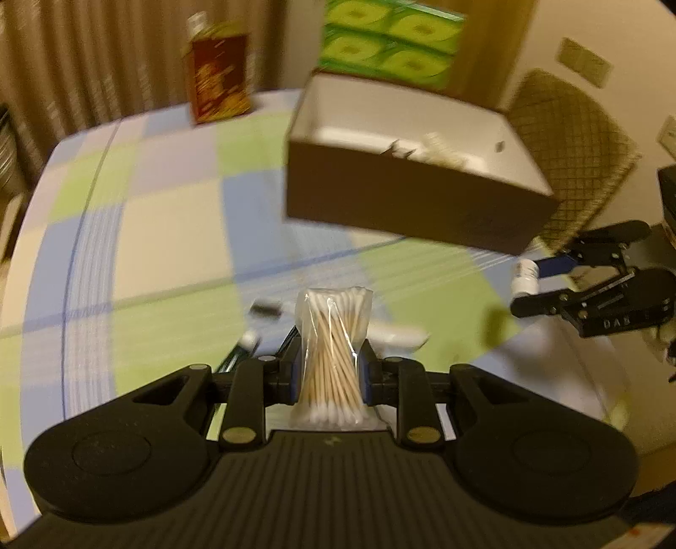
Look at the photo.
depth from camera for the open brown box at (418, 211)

35.9 cm

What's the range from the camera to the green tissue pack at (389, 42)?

48.1 cm

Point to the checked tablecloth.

(169, 237)

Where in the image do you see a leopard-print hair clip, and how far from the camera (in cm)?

Leopard-print hair clip not found

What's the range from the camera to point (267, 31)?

109.6 cm

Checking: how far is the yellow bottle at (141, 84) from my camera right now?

Can't see any yellow bottle

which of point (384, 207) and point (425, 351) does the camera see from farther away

Point (384, 207)

